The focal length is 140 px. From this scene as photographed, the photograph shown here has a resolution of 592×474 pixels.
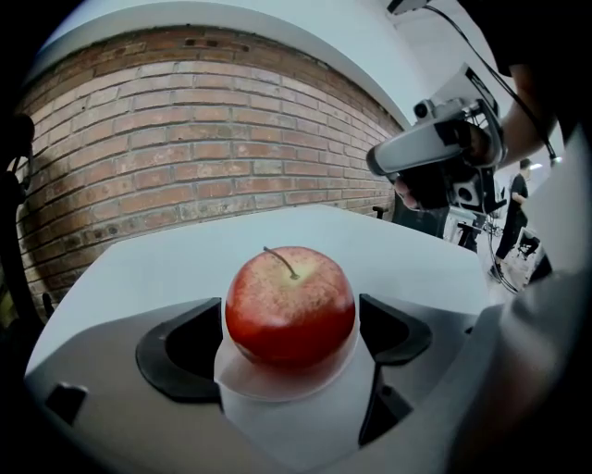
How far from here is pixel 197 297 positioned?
0.136 m

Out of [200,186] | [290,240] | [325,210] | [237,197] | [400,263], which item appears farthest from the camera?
[325,210]

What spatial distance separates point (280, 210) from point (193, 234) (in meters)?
0.298

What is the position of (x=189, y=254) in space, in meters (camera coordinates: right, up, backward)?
(-0.198, -0.036, -0.222)

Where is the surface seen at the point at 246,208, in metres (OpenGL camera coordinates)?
(-0.165, 0.088, -0.449)

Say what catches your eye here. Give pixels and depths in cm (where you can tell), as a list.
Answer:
- red brick wall (184, 140): 27.7 cm
- red apple (289, 306)

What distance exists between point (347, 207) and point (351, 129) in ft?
1.429

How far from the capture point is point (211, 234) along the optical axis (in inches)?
11.96

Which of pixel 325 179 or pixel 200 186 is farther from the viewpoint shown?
pixel 325 179

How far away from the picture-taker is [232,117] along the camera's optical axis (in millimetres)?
324

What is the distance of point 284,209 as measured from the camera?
0.524 metres

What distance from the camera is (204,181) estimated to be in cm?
35.0

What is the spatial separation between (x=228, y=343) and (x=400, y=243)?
1.085 feet

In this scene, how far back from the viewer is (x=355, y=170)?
719mm

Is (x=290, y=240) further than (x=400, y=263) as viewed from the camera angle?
Yes

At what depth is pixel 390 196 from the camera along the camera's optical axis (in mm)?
1136

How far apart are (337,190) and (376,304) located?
68.1 centimetres

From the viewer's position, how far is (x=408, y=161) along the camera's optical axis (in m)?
0.079
